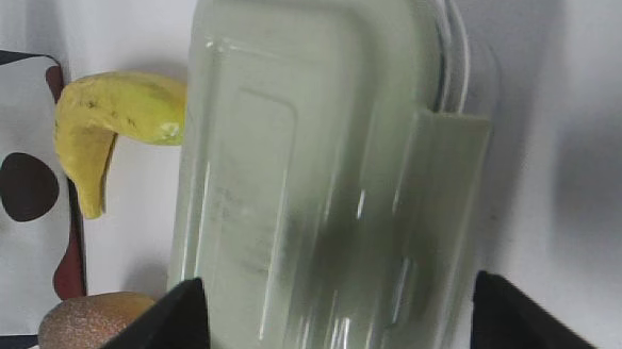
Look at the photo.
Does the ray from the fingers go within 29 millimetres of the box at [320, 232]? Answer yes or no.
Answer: Yes
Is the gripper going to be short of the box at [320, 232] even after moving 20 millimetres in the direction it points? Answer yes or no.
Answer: No
